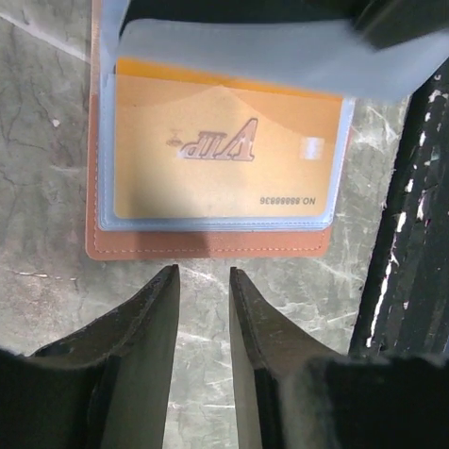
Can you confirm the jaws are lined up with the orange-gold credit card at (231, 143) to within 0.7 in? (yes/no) No
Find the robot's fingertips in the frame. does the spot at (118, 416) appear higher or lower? Lower
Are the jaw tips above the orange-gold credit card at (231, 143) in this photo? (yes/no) No
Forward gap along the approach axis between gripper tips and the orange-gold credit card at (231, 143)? About 36 mm
